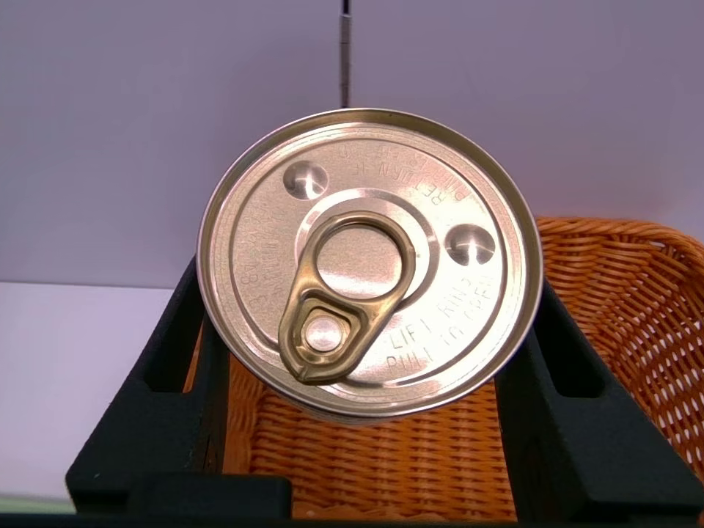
Prompt: Which is further off, the point at (450, 496) or the point at (244, 339)?
[a] the point at (244, 339)
[b] the point at (450, 496)
Response: b

Prompt: What's the z-distance of the point at (606, 330) from the camera?
[a] 0.095 meters
[b] 0.589 meters
[c] 0.320 meters
[d] 0.174 meters
Response: c

Prompt: Pick the nearer of the point at (171, 54) and the point at (586, 201).
[a] the point at (586, 201)
[b] the point at (171, 54)
Response: b

Prompt: Compute the depth of the point at (445, 174) in camera coordinates.
[a] 0.103 meters
[b] 0.344 meters
[c] 0.189 meters
[d] 0.057 meters
Response: a

Prompt: What is the depth value of the point at (233, 339)?
[a] 0.054 meters
[b] 0.148 meters
[c] 0.089 meters
Response: c

Prompt: Quick check: how far is the point at (445, 174) from the point at (606, 330)?
[a] 0.268 meters
[b] 0.379 meters
Response: a

